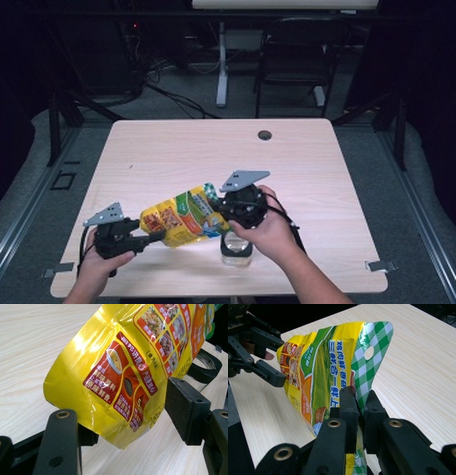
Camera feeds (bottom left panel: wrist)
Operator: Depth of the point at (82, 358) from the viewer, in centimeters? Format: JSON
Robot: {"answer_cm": 8.1}
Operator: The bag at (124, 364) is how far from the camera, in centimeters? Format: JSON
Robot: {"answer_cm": 8.9}
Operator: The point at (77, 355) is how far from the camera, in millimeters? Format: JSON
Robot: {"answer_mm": 80}
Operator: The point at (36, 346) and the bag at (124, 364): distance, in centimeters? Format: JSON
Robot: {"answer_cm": 24.0}
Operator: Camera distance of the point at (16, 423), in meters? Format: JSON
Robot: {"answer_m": 0.181}
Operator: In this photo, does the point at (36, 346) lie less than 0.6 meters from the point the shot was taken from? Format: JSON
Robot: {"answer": true}
